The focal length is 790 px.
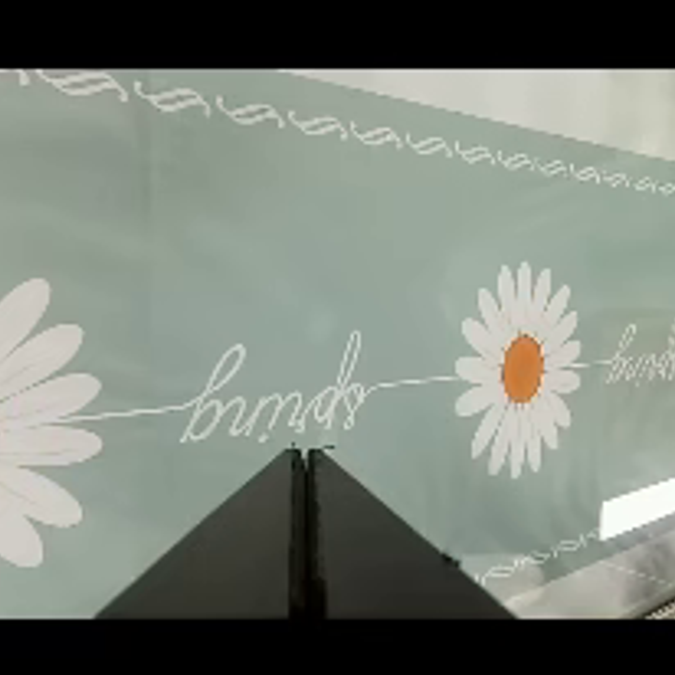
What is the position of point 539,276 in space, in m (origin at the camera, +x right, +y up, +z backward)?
(0.116, 0.035, -0.456)

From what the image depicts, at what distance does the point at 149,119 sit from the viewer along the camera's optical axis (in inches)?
11.17

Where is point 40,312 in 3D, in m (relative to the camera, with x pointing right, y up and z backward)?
(-0.099, 0.008, -0.260)

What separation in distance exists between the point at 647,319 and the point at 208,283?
14.07 inches

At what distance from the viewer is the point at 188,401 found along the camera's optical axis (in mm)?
301

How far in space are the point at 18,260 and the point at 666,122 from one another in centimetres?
45.4

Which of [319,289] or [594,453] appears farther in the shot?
[594,453]

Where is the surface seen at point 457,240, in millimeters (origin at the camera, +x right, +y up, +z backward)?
(61, 49, -405)

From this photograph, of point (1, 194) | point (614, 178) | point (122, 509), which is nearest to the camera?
point (1, 194)

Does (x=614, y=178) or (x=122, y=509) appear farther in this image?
(x=614, y=178)

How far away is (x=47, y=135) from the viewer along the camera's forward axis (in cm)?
25.9

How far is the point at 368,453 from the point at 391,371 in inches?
1.60

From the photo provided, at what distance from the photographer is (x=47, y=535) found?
0.266 metres

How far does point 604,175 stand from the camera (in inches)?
19.52

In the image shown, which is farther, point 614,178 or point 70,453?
point 614,178

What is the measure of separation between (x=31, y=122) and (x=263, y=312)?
0.114 m

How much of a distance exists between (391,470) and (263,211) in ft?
0.467

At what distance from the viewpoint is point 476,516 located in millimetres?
429

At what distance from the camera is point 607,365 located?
0.514m

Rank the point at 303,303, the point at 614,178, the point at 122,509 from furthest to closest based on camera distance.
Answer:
the point at 614,178 > the point at 303,303 > the point at 122,509

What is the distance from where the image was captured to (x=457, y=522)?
418 mm

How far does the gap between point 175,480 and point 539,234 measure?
10.26 inches

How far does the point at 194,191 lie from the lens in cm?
29.8
